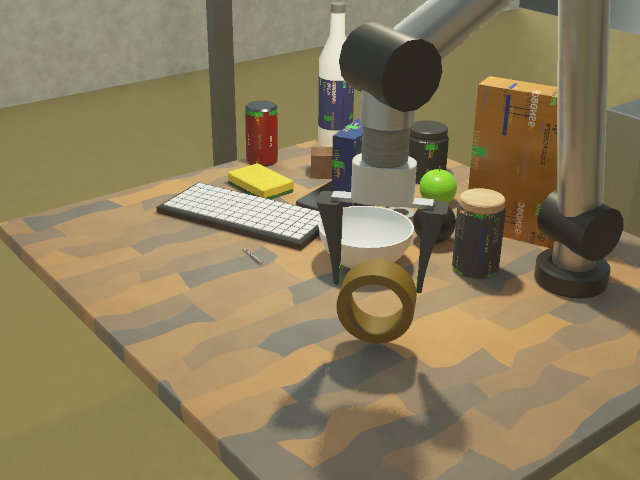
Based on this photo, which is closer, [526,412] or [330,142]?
[526,412]

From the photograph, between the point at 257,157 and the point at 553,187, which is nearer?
the point at 553,187

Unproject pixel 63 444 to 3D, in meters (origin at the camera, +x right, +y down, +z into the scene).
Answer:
(-0.641, 0.511, 2.174)

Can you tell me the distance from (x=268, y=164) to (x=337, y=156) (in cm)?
36.0

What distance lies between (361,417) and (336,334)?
0.611 ft

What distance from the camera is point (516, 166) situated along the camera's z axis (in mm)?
1447

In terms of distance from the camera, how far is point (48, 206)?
3.422 m

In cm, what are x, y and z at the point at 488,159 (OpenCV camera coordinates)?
(28.4, -13.6, 146.8)

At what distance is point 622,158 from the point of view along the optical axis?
2.750 metres

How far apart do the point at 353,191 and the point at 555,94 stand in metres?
0.465

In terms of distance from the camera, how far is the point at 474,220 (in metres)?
1.328

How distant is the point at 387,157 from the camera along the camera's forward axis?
1.059 meters

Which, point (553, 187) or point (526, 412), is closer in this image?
point (526, 412)

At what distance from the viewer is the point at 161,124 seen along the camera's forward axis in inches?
168.79

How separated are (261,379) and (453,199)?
66.5 centimetres

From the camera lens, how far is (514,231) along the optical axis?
4.909 feet

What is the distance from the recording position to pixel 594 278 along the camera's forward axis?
1316mm

